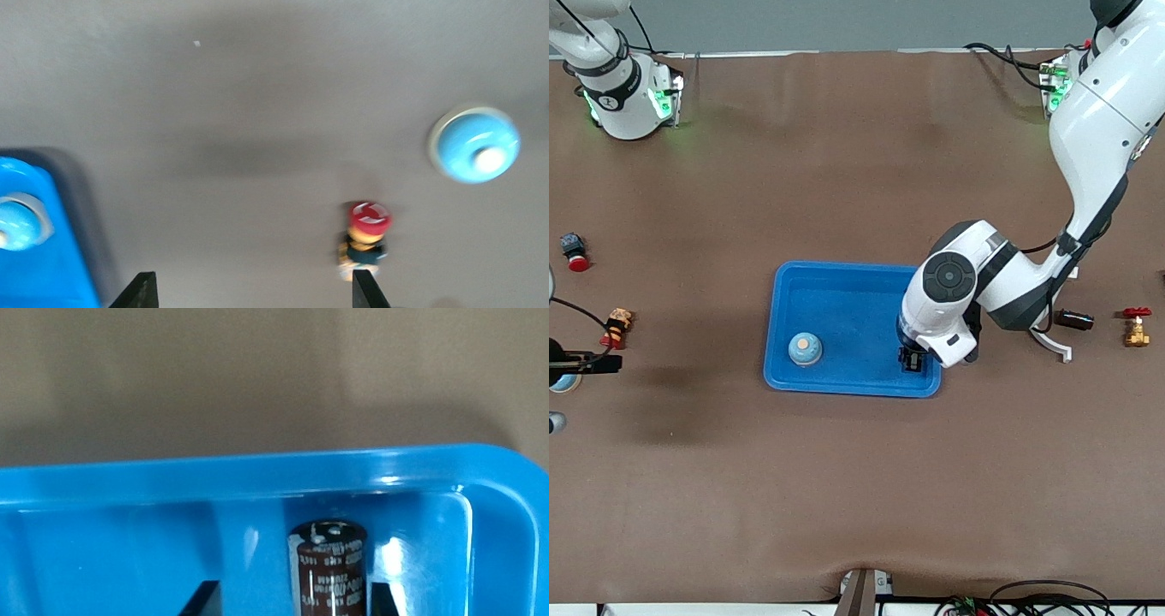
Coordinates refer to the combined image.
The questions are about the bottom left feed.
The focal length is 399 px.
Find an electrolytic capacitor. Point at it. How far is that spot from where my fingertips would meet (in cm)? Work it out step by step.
Where the fingertips would meet: at (294, 614), depth ~ 16.4 cm
Electrolytic capacitor: at (332, 587), depth ~ 14.1 cm
Forward = object depth - fingertip depth = 14.1 - 16.4 = -2.3 cm
Right of the fingertips ~ 1.5 cm
Down from the fingertips ~ -1.9 cm
Straight-line distance = sqrt(forward**2 + right**2 + down**2) = sqrt((-2.3)**2 + 1.5**2 + (-1.9)**2) = 3.3 cm
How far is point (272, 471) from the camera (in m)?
0.130
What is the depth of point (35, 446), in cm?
16.4
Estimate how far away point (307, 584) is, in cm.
14.2
